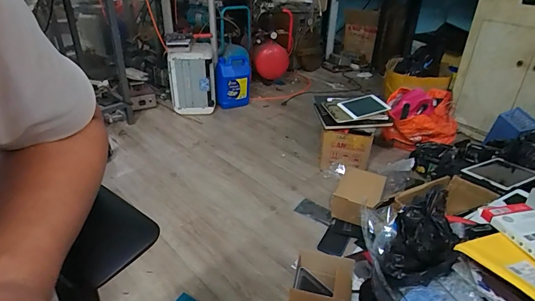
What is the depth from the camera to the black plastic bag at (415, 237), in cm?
61.6
